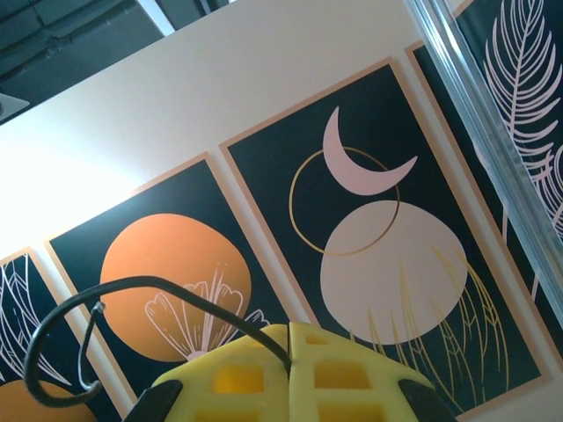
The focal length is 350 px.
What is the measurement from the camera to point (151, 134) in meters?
0.582

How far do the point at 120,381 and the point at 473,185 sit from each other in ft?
2.312

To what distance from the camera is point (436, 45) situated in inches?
21.98

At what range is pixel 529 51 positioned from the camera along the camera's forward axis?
446 mm

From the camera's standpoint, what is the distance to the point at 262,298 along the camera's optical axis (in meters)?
0.604

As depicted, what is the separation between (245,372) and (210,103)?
1.851ft

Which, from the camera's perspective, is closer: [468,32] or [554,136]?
[554,136]

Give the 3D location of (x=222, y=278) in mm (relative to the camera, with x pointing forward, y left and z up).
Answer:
(601, 102, -110)

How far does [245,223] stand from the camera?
595 mm

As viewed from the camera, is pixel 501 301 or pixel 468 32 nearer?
pixel 468 32

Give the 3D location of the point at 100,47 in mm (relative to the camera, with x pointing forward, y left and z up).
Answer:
(2261, 1186, 1096)

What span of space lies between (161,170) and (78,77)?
221.9cm

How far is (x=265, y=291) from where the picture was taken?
1.978 ft

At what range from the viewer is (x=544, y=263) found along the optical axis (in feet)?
1.914

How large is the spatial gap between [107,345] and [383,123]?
61.3 centimetres

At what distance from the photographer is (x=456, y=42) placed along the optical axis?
1.782ft

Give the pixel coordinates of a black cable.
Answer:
(133, 286)

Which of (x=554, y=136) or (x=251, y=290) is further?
(x=251, y=290)
